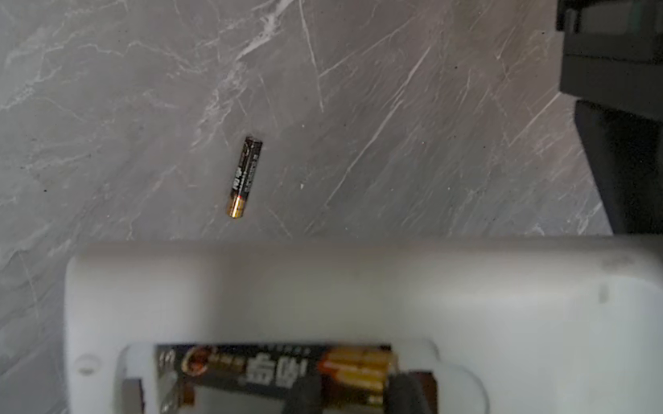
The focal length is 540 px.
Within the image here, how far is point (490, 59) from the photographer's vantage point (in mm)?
388

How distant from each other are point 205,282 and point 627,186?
0.094 metres

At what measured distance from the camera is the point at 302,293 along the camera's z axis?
10.6cm

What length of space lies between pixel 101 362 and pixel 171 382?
0.55 inches

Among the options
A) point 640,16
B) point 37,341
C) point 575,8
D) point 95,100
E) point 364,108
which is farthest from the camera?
point 364,108

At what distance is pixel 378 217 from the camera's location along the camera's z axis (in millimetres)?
383

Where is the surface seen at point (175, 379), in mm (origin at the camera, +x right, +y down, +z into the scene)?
(-30, 30, 117)

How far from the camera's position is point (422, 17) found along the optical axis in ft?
1.142

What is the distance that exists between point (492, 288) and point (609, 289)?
2.1 cm

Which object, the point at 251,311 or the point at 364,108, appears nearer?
the point at 251,311

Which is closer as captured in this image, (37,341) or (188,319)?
(188,319)

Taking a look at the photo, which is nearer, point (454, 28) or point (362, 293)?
point (362, 293)

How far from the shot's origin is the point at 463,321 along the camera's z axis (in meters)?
0.103

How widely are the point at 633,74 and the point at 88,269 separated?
10.9 cm

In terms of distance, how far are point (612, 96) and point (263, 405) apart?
0.090 m

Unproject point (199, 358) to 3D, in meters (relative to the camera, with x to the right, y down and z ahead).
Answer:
(-0.025, 0.026, 0.114)

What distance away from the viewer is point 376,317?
105 millimetres

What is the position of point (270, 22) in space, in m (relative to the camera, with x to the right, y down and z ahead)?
(-0.035, -0.100, 0.301)

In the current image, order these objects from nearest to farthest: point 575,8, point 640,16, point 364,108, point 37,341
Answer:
point 640,16, point 575,8, point 37,341, point 364,108

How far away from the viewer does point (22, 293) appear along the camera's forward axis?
0.290 meters

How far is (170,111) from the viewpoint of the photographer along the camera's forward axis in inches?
11.51

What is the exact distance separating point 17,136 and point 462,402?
0.241 metres

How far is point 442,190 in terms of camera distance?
405 mm
